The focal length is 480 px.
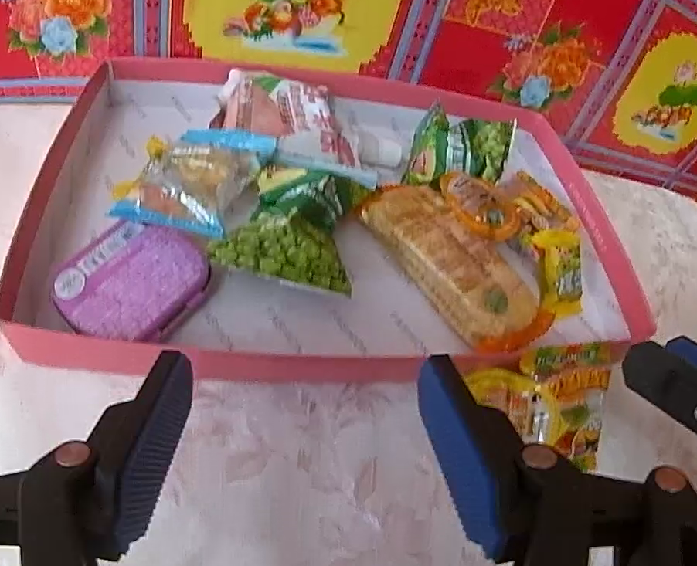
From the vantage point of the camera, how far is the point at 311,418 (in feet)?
0.604

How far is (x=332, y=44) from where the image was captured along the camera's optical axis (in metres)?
0.243

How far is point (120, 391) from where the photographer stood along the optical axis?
0.167 metres

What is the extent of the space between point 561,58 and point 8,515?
1.110 feet

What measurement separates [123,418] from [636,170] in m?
0.421

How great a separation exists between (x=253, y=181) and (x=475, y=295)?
11.1 centimetres

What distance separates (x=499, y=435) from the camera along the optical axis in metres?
0.087

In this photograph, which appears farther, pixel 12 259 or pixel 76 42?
pixel 76 42

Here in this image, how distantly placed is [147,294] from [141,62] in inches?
5.67

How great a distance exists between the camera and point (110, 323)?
0.535 feet

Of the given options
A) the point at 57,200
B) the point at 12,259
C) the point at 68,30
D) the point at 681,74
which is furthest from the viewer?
the point at 681,74

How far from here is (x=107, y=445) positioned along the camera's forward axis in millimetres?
76

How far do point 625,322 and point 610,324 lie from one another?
10 millimetres

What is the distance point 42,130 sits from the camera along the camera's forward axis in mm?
221

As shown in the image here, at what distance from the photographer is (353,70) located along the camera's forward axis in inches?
10.24

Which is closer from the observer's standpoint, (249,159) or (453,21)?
(249,159)

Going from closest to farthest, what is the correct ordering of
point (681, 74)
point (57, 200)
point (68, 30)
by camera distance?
1. point (57, 200)
2. point (68, 30)
3. point (681, 74)

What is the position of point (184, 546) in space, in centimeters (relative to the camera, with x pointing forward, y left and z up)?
(14.6, 5.7, -9.8)

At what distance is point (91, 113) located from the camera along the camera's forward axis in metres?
0.207

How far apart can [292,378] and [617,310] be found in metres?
0.176

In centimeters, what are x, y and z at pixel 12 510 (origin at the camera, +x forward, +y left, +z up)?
(6.1, 5.7, -4.2)

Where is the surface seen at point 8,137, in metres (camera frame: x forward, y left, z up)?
(0.212, 0.197, 0.082)

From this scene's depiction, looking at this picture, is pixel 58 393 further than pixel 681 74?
No
